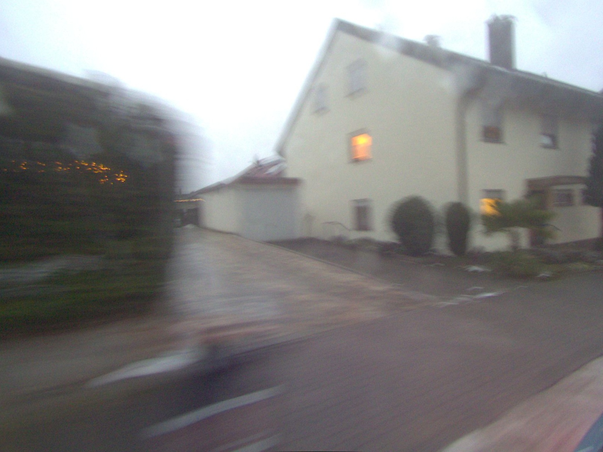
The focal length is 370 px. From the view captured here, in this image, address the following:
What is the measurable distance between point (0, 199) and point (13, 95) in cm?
80

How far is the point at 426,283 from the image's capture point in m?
7.72

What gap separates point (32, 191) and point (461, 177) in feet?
36.2

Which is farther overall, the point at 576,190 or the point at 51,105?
the point at 576,190

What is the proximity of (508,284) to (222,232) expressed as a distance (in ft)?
39.2

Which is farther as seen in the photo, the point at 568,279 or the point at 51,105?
the point at 568,279

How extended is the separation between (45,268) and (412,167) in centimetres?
1190

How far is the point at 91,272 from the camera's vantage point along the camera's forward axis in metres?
3.41

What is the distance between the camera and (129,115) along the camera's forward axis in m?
3.52

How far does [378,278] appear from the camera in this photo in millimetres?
7427

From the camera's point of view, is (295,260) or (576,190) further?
(576,190)

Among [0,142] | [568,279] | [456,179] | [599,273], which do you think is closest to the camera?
[0,142]

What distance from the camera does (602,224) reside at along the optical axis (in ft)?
51.8

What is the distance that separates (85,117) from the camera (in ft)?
10.4

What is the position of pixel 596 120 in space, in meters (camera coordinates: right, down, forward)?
(12.79, -4.41, 15.56)

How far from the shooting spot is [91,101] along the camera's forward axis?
10.7 ft

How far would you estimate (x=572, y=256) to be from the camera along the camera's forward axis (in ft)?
32.8

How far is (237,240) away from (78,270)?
10075 millimetres

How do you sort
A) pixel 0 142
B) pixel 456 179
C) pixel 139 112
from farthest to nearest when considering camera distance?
pixel 456 179
pixel 139 112
pixel 0 142

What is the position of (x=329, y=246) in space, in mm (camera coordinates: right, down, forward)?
(1031, 709, 13314)

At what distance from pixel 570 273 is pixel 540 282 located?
1.52 m

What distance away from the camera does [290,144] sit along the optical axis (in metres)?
21.5

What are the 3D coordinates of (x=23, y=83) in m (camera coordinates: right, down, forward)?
(-2.11, -1.05, 2.95)
